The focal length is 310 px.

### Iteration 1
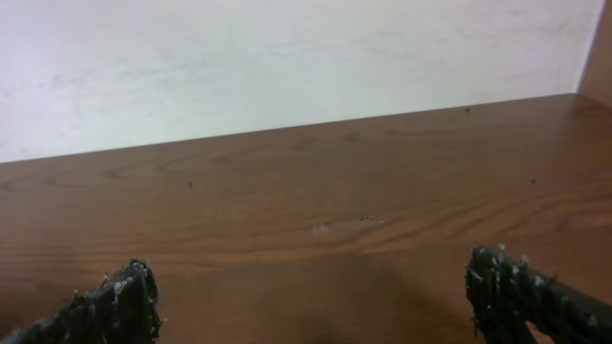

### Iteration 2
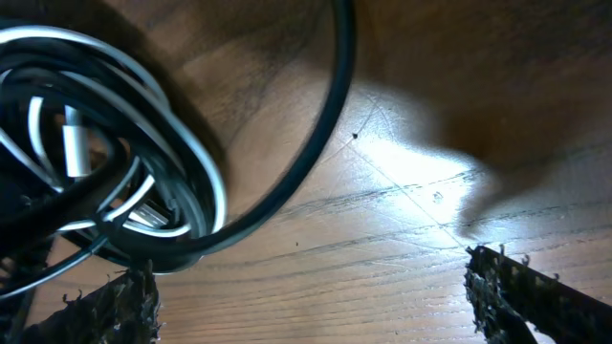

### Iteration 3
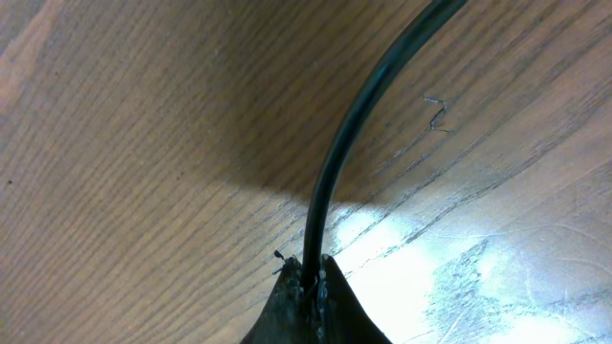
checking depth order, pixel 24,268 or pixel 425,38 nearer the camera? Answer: pixel 425,38
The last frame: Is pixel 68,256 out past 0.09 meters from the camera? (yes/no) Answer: yes
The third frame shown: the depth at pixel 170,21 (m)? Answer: ~0.124 meters
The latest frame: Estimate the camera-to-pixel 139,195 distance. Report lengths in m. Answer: ~0.145 meters
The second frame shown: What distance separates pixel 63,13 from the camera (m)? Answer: ~0.103 meters
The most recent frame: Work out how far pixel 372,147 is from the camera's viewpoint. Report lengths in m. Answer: ~0.120 meters
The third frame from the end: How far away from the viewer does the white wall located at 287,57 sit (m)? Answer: ~0.545 meters
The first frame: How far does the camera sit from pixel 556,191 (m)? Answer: ~0.367 meters
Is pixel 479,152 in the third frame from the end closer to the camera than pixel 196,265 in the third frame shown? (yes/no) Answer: no
